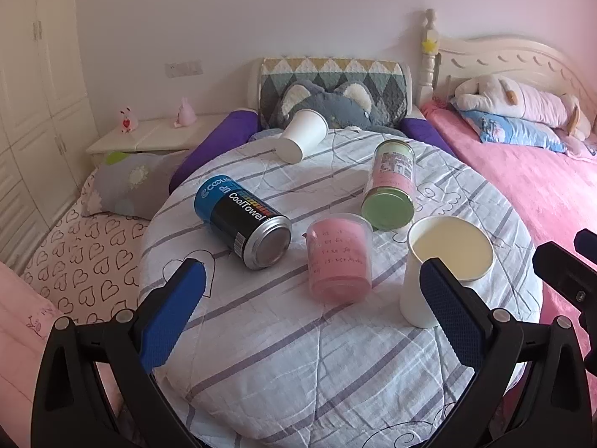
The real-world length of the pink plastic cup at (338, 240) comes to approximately nine centimetres.
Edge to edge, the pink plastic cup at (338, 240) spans six centimetres.
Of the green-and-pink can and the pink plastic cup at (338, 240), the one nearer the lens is the pink plastic cup.
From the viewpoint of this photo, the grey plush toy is ninety-nine centimetres away.
